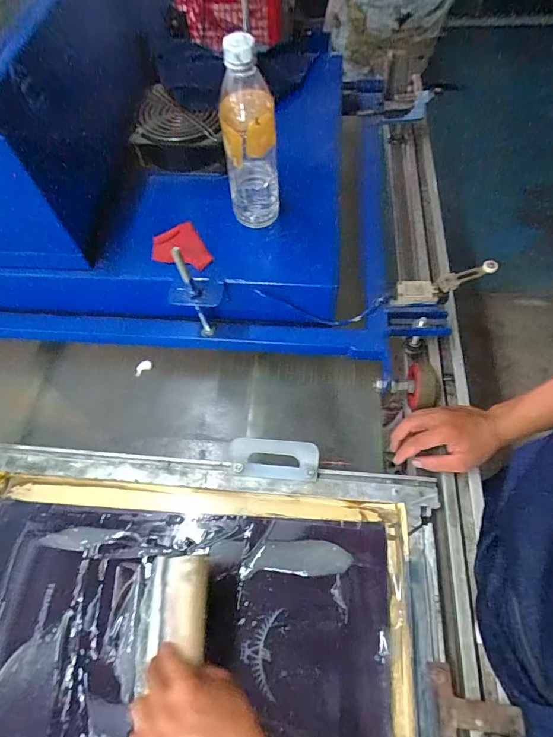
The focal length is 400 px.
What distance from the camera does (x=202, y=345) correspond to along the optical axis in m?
0.598

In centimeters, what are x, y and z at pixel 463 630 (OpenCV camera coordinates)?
(21.7, 30.4, 46.7)

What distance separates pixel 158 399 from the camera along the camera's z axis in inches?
25.05

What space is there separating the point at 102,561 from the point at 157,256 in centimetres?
41.3

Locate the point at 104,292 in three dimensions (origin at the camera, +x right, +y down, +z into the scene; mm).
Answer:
(-242, -108, 567)

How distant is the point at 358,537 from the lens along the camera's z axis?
537 millimetres

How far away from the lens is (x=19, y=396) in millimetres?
621

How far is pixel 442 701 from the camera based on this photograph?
1.414ft

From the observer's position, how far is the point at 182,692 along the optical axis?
35.7 cm

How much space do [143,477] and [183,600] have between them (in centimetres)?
18.1

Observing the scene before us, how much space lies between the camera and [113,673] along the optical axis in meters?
0.477

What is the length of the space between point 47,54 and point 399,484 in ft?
2.310

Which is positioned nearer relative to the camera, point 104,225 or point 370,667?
point 370,667

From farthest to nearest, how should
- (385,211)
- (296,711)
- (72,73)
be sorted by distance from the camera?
(385,211)
(72,73)
(296,711)

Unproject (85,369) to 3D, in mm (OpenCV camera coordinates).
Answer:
(-307, 1, 644)

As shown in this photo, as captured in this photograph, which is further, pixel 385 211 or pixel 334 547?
pixel 385 211

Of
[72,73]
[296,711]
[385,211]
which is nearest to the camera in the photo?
[296,711]

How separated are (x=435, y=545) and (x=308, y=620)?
0.184 m

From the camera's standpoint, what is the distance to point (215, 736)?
34.2 cm

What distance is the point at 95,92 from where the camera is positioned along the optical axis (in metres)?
0.535

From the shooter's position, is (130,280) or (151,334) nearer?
(130,280)

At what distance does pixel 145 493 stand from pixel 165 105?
1.811ft

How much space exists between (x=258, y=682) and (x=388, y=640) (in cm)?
16.1
